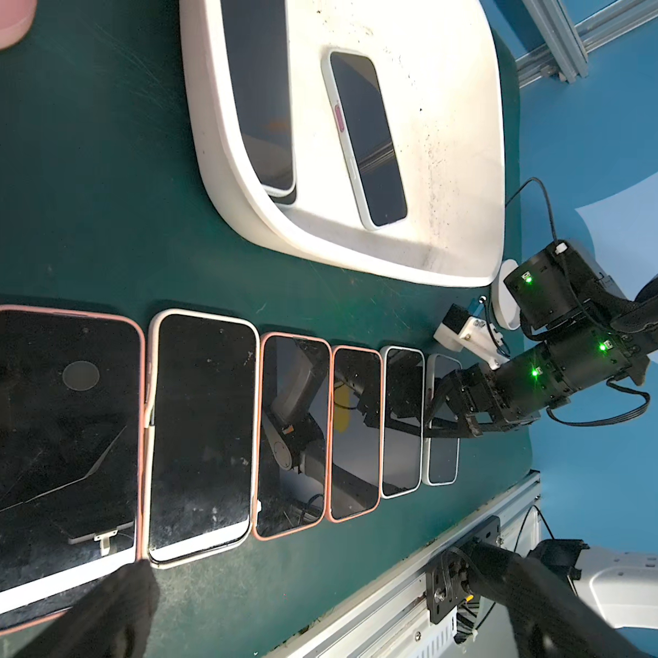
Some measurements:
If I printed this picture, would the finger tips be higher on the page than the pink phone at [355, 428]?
no

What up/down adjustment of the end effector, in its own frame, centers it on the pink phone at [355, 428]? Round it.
down: 13 centimeters

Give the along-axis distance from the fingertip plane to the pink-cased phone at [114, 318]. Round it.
around 13 centimeters

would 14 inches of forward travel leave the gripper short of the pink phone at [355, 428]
no

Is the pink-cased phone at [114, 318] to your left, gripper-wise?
yes

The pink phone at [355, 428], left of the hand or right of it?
right

